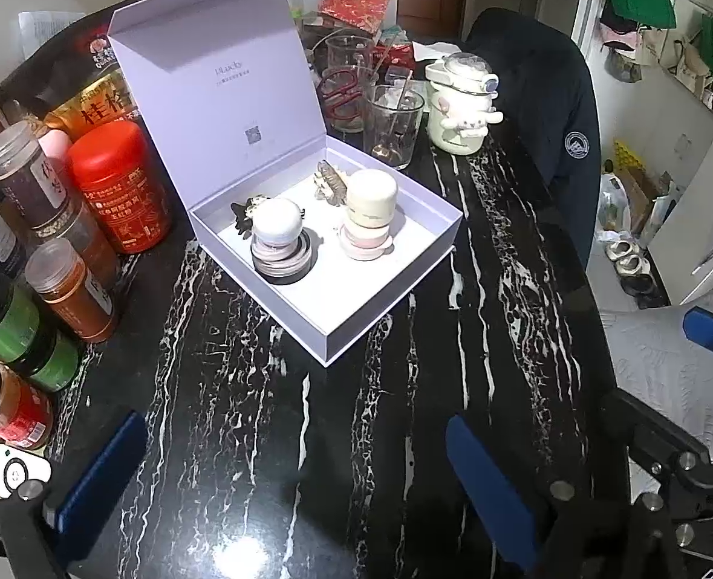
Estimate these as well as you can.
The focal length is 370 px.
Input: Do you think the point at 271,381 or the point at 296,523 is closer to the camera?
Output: point at 296,523
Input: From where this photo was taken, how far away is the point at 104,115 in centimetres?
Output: 34.4
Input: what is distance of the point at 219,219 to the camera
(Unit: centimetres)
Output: 42.9
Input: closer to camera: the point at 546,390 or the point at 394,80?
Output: point at 546,390
